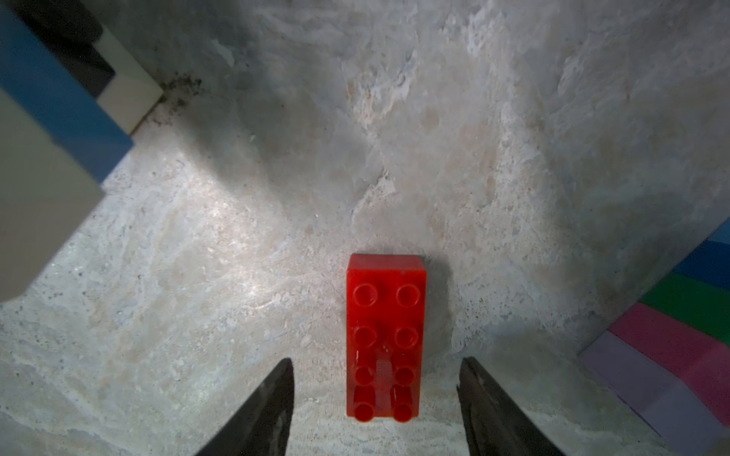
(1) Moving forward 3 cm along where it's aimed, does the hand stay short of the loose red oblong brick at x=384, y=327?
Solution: no
